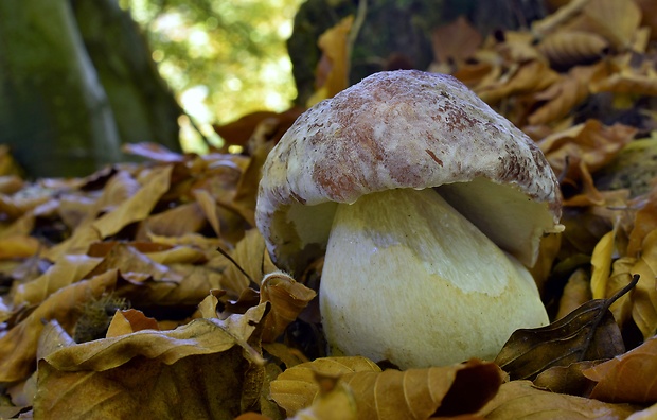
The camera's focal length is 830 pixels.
the mushroom cap near (406, 157) actual length: 10.1 cm
the brown fallen leaf near (565, 340) camera depth: 31.0 cm
the mushroom stem near (420, 284) breadth: 8.8 cm
the curled dry leaf near (162, 343) range from camera: 28.1 cm
the mushroom near (412, 219) width, estimated: 11.3 cm
camera-to-mushroom cap near (406, 157) distance: 27.8 cm
